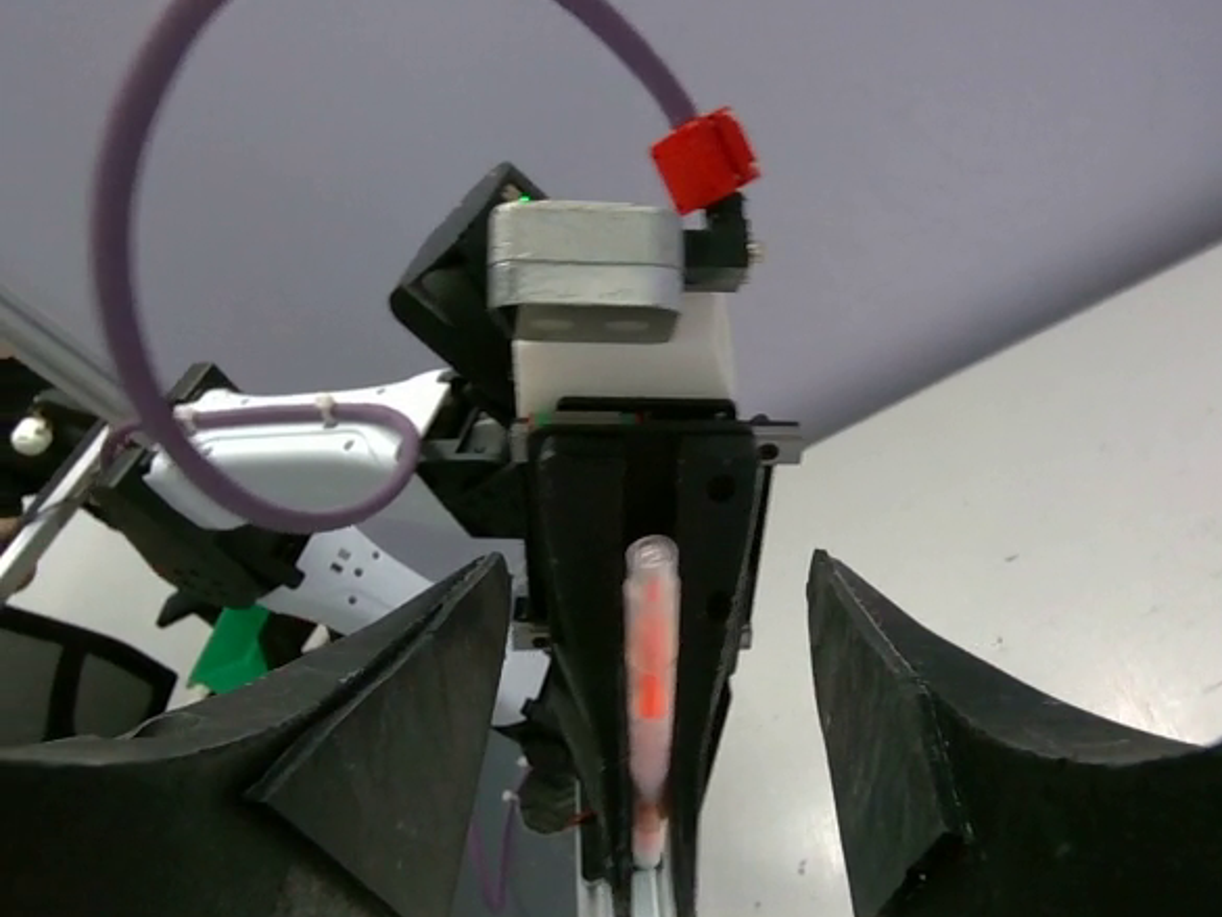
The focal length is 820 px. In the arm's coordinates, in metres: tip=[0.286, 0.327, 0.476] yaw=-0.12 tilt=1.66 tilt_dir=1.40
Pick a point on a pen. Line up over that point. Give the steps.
Pen: at (654, 686)
Spot straight below the gripper: below the image
Error right in the image ≈ -0.020 m
Error up in the image ≈ 0.002 m
Image right, in the arm's axes = (cos(yaw), sin(yaw)) = (cos(-0.12), sin(-0.12)) = (0.993, -0.120)
Image up, in the arm's axes = (-sin(yaw), cos(yaw)) = (0.120, 0.993)
Move = error right × image right + error up × image up = -0.020 × (0.993, -0.120) + 0.002 × (0.120, 0.993) = (-0.020, 0.004) m
New position = tip + move = (0.286, 0.327) + (-0.020, 0.004) = (0.266, 0.331) m
Length of the move = √((-0.020)² + 0.004²) = 0.02040 m
Lined up before the move (within 0.02 m)? 0.02040 ≥ 0.02, so no
